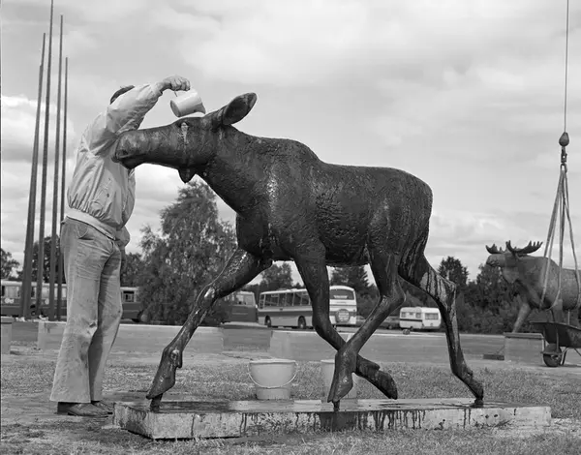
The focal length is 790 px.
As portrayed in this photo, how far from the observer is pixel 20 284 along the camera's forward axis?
54.9 meters

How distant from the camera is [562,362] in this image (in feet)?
46.3

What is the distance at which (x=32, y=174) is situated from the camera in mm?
34406

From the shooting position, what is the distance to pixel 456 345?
591 centimetres

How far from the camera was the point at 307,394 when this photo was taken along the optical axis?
25.9 ft

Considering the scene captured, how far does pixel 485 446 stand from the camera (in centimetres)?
450

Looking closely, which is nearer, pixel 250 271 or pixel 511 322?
pixel 250 271

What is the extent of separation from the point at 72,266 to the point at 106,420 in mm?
1199

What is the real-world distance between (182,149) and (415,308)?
47204 millimetres

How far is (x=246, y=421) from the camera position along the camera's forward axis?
15.6 ft

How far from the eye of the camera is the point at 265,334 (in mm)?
30453

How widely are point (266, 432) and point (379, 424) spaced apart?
79 cm

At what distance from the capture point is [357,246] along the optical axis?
5.36 meters

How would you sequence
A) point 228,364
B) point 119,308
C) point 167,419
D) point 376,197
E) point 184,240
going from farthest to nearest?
point 184,240 → point 228,364 → point 119,308 → point 376,197 → point 167,419

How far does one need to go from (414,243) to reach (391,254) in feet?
1.06

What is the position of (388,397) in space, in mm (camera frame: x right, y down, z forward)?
(723, 1250, 5797)

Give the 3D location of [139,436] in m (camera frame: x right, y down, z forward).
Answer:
(-0.93, 1.28, 4.85)

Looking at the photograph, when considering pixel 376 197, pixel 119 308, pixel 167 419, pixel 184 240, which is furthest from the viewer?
pixel 184 240

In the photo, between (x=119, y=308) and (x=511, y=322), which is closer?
(x=119, y=308)

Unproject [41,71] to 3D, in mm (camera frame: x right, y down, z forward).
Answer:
(-10764, -6751, 34031)

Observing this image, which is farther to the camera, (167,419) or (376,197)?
(376,197)

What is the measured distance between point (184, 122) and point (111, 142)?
3.93 feet

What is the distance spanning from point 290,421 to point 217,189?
157cm
